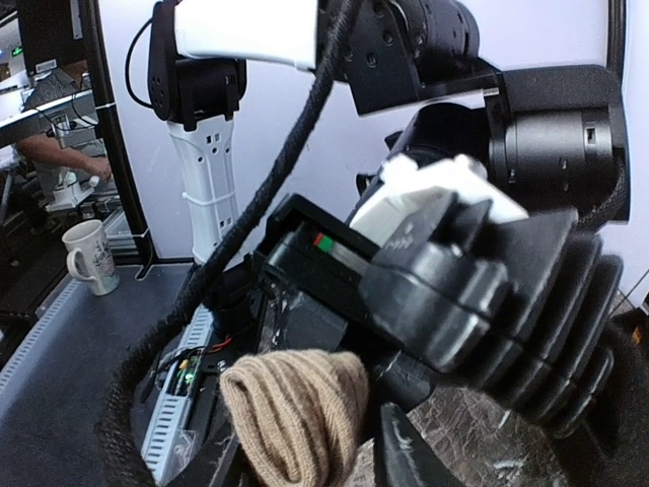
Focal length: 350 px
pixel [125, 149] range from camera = 61.2 cm
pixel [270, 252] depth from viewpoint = 11.4 cm
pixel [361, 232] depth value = 11.4 cm
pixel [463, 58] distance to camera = 14.1 cm
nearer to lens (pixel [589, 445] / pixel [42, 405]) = pixel [589, 445]
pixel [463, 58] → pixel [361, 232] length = 10.7 cm
